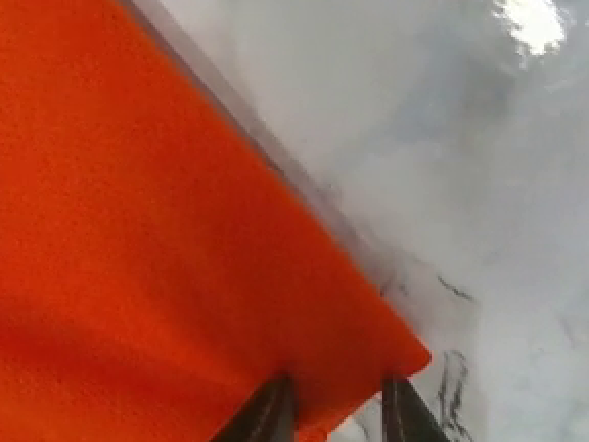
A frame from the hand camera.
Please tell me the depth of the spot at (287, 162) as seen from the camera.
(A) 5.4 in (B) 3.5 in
(A) 5.4 in
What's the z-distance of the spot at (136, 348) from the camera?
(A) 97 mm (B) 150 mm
(B) 150 mm
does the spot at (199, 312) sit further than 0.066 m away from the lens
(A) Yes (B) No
(A) Yes
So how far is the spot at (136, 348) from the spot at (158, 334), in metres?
0.005 m.
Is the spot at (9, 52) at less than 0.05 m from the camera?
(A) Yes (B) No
(B) No
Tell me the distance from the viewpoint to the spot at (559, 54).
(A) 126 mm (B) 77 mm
(A) 126 mm
